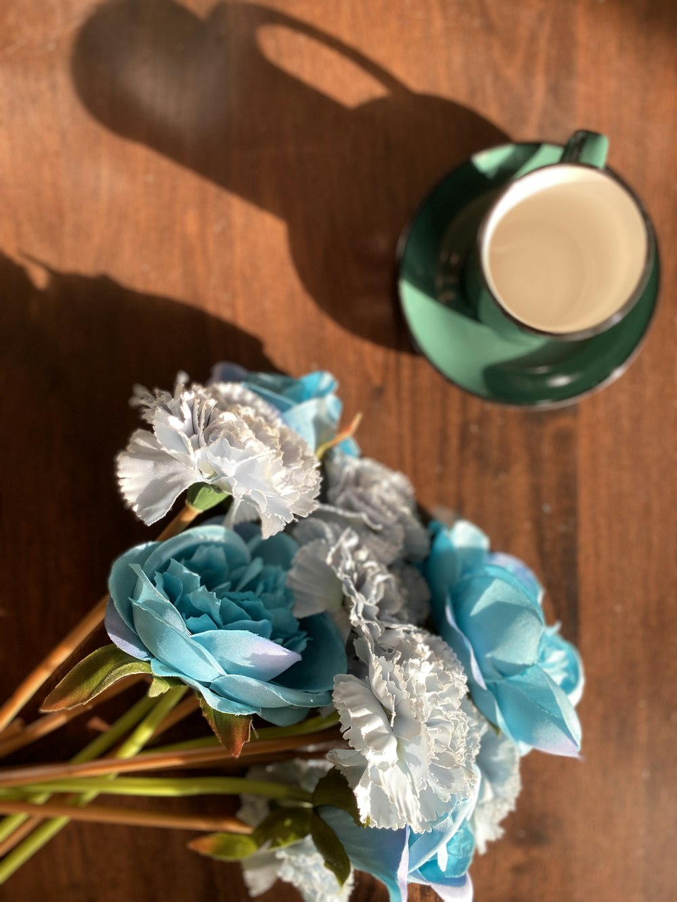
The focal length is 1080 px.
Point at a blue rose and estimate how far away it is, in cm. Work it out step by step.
Pixel: (225, 622)
Edge pixels: (118, 558), (332, 687)
Span in the image = √((332 − 118)² + (687 − 558)²) = 250 px
Actual span ≈ 9.9 cm
Distance from the camera = focal length × actual span ÷ span in the image = 1080 × 9.9 ÷ 250 = 42.8 cm
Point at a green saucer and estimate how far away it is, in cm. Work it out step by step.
Pixel: (459, 317)
Edge pixels: (426, 197), (571, 401)
Span in the image = √((571 − 426)² + (401 − 197)²) = 250 px
Actual span ≈ 14.6 cm
Distance from the camera = focal length × actual span ÷ span in the image = 1080 × 14.6 ÷ 250 = 63.1 cm
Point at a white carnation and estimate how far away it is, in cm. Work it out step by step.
Pixel: (216, 455)
Edge pixels: (132, 435), (319, 478)
Span in the image = √((319 − 132)² + (478 − 435)²) = 192 px
Actual span ≈ 7.4 cm
Distance from the camera = focal length × actual span ÷ span in the image = 1080 × 7.4 ÷ 192 = 41.6 cm
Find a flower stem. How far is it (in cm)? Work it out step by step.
Pixel: (170, 787)
Edge pixels: (0, 796), (309, 793)
Span in the image = √((309 − 0)² + (796 − 793)²) = 309 px
Actual span ≈ 13.7 cm
Distance from the camera = focal length × actual span ÷ span in the image = 1080 × 13.7 ÷ 309 = 47.9 cm
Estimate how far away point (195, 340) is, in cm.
63.4
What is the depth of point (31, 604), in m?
0.600
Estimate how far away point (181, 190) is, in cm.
64.1
